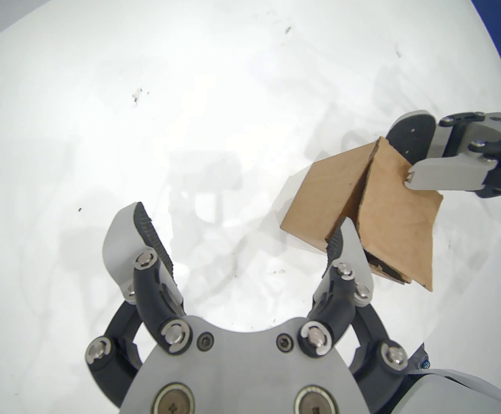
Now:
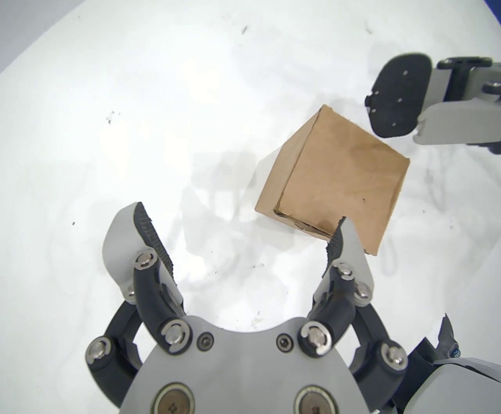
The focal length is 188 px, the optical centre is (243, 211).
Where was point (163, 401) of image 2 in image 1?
on the gripper
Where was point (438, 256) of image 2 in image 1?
[436, 273]
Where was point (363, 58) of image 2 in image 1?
[391, 79]
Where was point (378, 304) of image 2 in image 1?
[383, 315]
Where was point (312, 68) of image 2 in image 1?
[347, 80]
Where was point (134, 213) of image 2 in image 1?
on the gripper
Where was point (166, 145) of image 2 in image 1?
[197, 136]
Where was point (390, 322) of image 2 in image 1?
[391, 332]
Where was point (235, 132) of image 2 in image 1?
[270, 132]
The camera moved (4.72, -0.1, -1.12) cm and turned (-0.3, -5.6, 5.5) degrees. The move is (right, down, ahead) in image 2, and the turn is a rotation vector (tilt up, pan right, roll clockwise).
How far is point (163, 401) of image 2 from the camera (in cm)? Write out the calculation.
In image 1: it moves with the camera, so can't triangulate
Depth by eye ≈ 4.7 cm
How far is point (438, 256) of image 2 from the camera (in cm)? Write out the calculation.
In image 1: (436, 273)
Lens distortion: too large to triangulate
Depth by eye ≈ 23.3 cm
